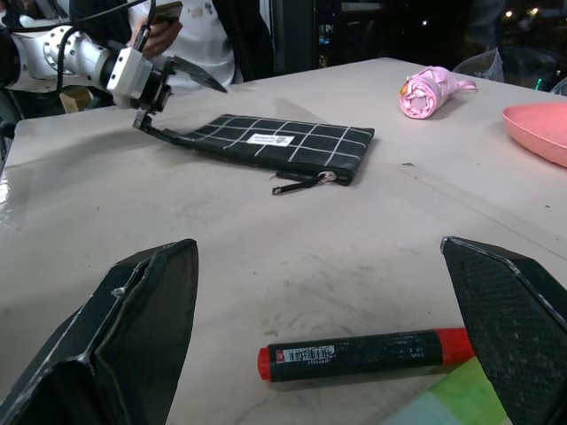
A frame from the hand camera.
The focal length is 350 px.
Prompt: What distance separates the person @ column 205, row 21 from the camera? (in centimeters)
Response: Roughly 84.5 cm.

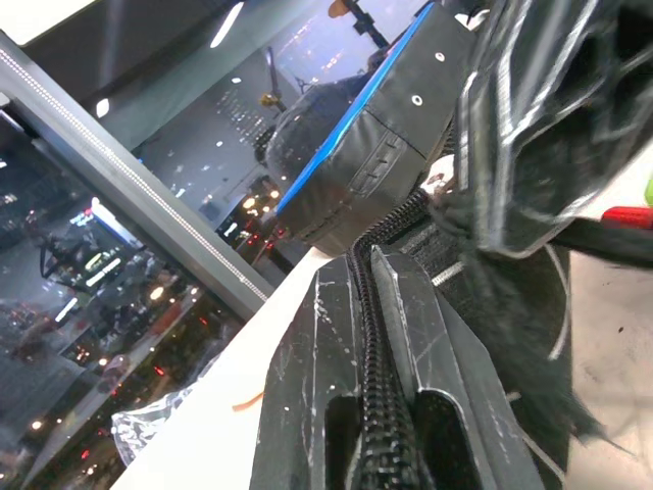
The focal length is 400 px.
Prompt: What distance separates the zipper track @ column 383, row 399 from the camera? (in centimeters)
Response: Roughly 5.8 cm.

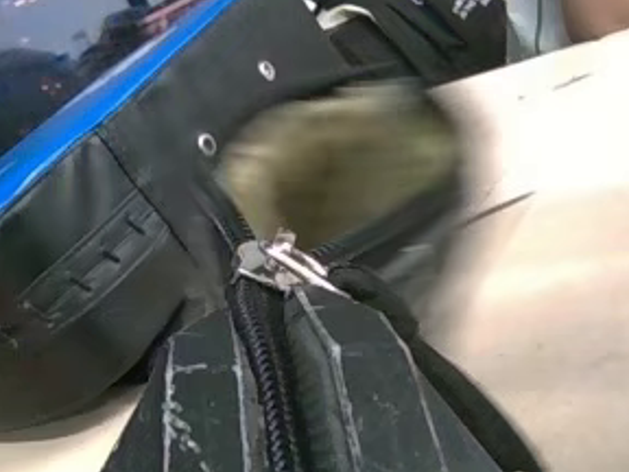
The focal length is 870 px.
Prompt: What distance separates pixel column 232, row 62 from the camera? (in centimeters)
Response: Roughly 51.5 cm.

